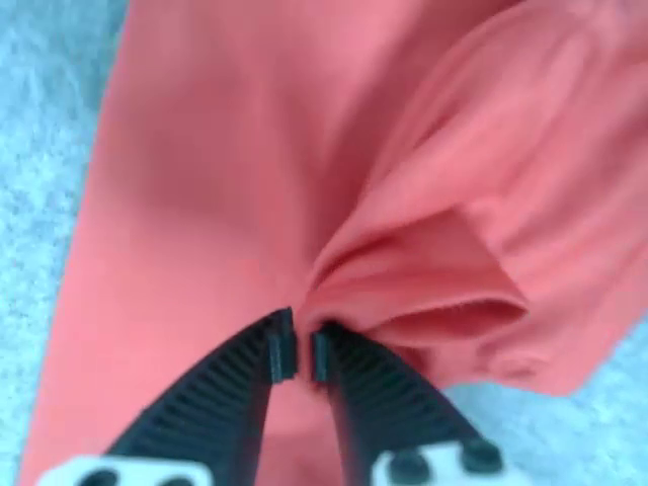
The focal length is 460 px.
is the camera less than 20 cm away from the red shirt located at (x=405, y=273)
Answer yes or no.
yes

what is distance of the surface at (x=136, y=221) to the camera
Report lengths in cm.
15.1 cm

Depth estimate for the surface at (x=516, y=218), please. Report lengths in cm.
13.5 cm

How far is the surface at (x=150, y=104) from where the picture was taken? Report lengths in cm.
13.2 cm

How far from the camera would you say the surface at (x=557, y=338) is? Report lengths in cm.
14.4 cm

Report the depth value at the surface at (x=477, y=227). Report lengths in cm.
13.2 cm

